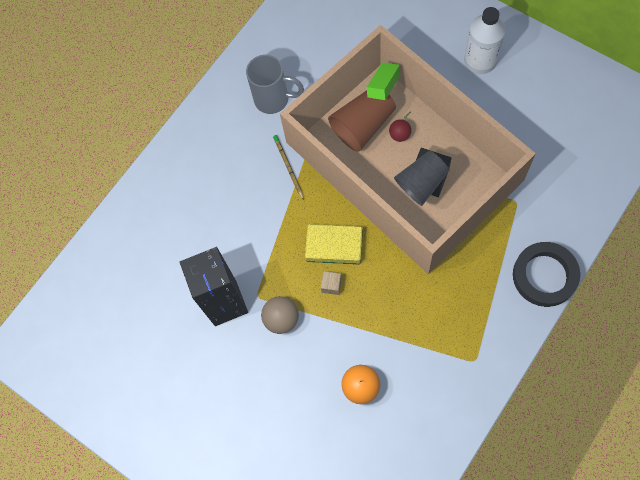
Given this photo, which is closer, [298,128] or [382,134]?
[298,128]

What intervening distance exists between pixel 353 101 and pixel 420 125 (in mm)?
148

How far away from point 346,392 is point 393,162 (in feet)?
1.494

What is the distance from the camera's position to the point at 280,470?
1.400 metres

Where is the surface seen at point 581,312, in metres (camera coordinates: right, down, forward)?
(0.663, 0.184, 2.082)

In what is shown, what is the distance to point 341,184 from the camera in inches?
59.53

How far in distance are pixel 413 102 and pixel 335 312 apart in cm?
44.8

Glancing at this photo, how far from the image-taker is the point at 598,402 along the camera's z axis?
200.7cm

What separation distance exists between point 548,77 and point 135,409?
100.6cm

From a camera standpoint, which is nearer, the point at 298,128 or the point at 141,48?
the point at 298,128

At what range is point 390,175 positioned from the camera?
1.563 metres

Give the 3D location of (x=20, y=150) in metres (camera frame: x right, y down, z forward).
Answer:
(-0.853, -0.255, 2.336)

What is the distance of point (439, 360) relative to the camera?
144.5 centimetres

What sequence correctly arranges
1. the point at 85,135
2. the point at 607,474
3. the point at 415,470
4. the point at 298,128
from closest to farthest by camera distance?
1. the point at 415,470
2. the point at 298,128
3. the point at 607,474
4. the point at 85,135

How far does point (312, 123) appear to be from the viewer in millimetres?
1599

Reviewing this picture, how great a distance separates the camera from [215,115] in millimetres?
1633

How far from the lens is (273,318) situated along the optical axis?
1423 millimetres
